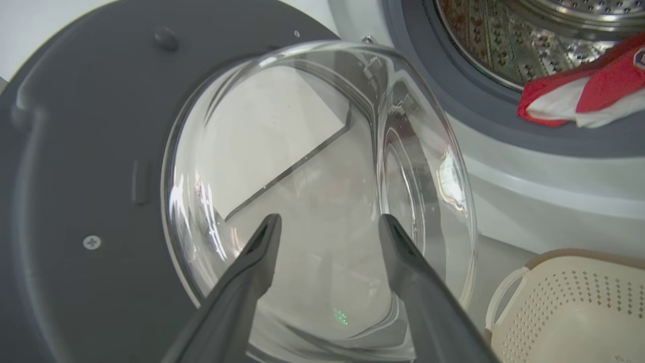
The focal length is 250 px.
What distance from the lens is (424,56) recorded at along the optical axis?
11.38 inches

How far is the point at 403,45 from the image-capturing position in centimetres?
28.2

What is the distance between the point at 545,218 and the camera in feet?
1.061

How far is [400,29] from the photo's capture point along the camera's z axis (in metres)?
0.270

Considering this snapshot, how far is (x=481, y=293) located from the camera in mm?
534

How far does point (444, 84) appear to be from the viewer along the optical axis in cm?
31.7

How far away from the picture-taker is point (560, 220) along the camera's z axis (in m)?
0.307
